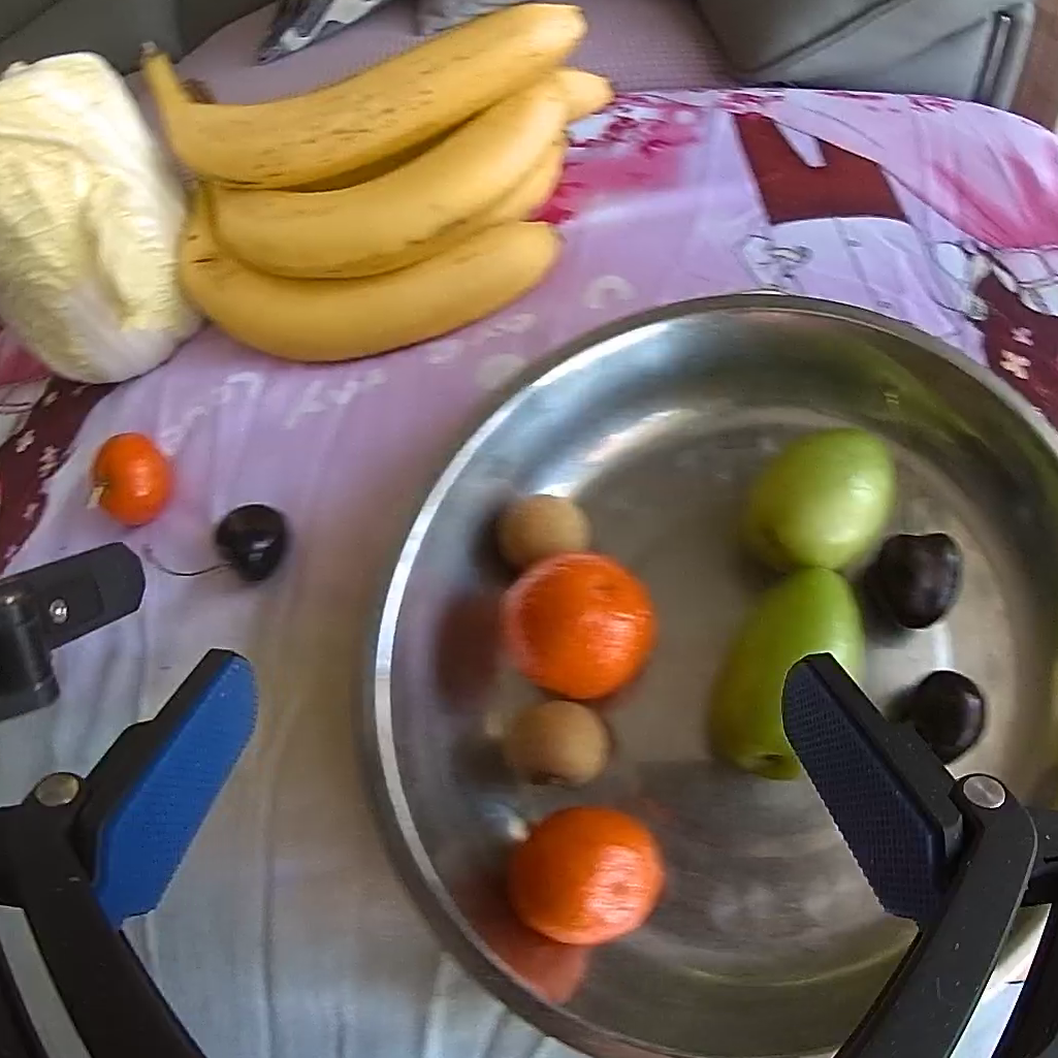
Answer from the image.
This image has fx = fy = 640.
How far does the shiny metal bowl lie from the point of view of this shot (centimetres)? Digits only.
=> 12.9
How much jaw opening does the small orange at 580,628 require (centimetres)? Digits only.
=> 4.0
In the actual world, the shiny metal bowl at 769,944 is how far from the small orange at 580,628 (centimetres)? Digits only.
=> 11.0
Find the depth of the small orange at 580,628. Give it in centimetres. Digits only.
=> 15.8
